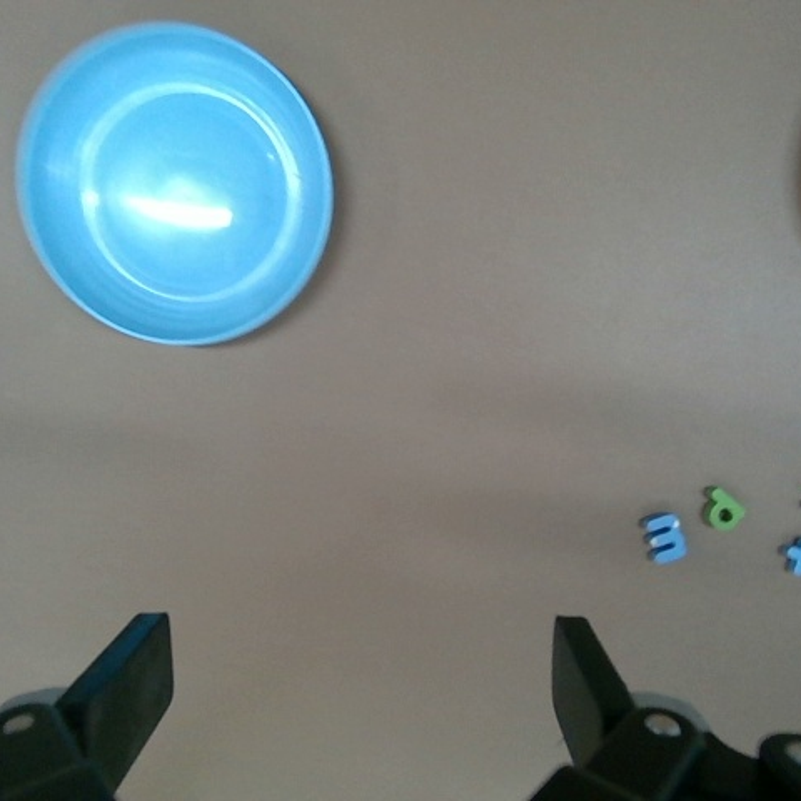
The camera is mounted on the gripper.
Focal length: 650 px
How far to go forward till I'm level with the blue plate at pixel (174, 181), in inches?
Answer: about 11.4 inches
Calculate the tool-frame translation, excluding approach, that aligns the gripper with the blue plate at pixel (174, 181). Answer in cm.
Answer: left 14.5 centimetres, then up 19.1 centimetres
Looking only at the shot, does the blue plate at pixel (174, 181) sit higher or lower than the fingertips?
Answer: higher
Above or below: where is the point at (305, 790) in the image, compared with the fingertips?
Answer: below
